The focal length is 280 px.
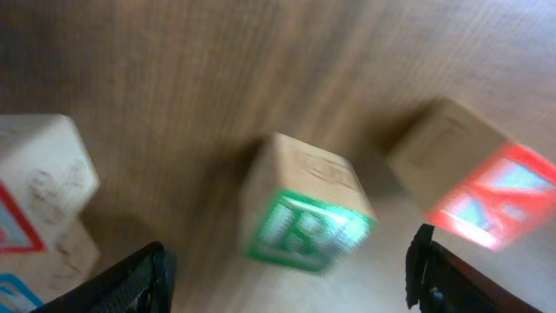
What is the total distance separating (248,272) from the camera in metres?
0.143

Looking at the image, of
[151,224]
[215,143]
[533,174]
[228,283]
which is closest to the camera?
[533,174]

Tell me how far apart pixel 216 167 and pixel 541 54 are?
4.48 inches

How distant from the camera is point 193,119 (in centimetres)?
9.6

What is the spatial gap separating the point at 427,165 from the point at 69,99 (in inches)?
4.57

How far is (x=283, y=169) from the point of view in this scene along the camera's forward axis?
0.080 metres

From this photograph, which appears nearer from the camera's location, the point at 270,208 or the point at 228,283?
the point at 270,208

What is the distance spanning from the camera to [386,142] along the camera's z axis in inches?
4.09

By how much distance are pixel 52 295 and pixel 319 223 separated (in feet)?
0.330

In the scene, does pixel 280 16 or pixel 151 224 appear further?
pixel 151 224

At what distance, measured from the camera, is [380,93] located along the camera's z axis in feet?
0.307

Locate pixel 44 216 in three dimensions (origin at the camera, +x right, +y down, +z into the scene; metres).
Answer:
(-0.067, 0.018, 0.081)

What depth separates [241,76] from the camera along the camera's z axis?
8.8 centimetres

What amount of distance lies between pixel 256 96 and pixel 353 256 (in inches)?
3.74

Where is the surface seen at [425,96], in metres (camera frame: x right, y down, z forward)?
(0.050, -0.020, 0.095)

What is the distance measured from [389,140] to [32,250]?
0.394ft

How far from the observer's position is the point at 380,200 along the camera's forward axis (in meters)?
0.120

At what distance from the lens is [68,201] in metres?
0.091

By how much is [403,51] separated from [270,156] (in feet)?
0.172

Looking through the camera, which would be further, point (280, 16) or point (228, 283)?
point (228, 283)

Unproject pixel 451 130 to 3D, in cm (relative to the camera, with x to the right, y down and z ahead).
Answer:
(5.4, -0.8, 8.5)

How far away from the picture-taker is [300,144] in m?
0.099

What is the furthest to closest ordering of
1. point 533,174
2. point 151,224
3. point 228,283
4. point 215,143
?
point 228,283 → point 151,224 → point 215,143 → point 533,174
